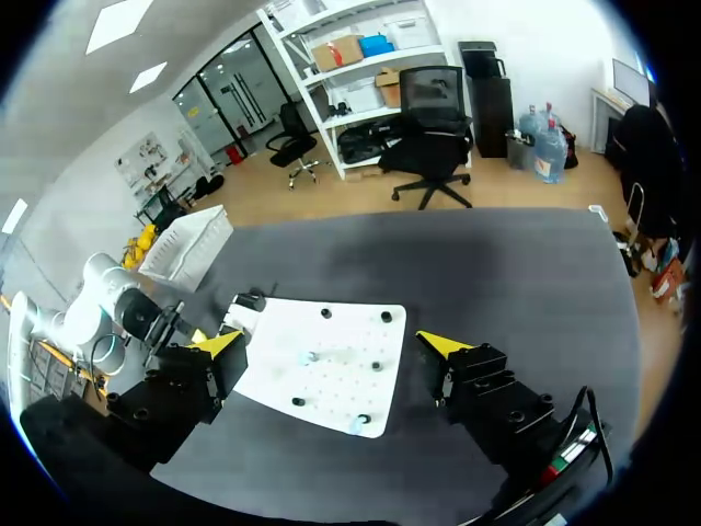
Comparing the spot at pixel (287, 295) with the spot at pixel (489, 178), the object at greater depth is the spot at pixel (489, 178).
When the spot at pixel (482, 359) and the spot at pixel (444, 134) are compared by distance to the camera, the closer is the spot at pixel (482, 359).
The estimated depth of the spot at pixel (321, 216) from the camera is 179.1 centimeters.
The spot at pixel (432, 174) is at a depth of 109.0 centimeters.
